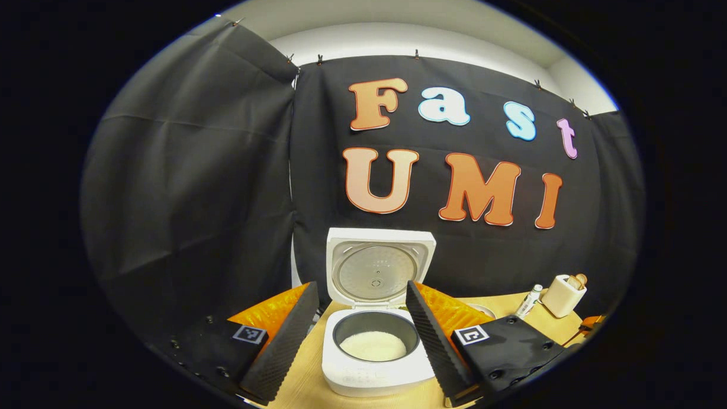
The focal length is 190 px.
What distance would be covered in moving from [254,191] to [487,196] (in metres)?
0.942

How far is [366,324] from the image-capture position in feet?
1.429

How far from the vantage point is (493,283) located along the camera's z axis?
0.684 meters

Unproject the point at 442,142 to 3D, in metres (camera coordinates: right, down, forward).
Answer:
(0.324, -0.287, 0.691)

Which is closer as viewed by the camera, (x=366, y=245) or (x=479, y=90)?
(x=366, y=245)

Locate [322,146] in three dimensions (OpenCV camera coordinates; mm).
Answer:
(-198, -318, 858)

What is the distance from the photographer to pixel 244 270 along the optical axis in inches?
23.84

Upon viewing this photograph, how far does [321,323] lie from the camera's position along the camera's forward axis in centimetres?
51.7

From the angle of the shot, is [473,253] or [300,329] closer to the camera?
[300,329]

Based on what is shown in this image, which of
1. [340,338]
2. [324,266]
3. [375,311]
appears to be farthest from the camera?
[324,266]

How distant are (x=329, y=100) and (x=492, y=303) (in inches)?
52.95

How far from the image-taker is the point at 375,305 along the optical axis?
17.61 inches

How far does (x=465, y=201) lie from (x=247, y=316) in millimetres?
788

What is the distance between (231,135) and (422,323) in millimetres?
734

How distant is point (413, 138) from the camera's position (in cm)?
72.3

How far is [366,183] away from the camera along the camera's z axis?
804 millimetres

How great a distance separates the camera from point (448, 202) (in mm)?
713

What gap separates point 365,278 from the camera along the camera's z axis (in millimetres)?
422

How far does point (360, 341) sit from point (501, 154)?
92.2 centimetres

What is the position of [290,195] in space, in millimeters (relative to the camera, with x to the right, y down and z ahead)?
(-367, -55, 900)

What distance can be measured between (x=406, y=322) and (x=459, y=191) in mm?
578

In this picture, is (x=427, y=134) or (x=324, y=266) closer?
(x=427, y=134)

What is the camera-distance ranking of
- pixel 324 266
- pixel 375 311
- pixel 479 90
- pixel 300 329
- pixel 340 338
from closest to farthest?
pixel 300 329, pixel 340 338, pixel 375 311, pixel 479 90, pixel 324 266
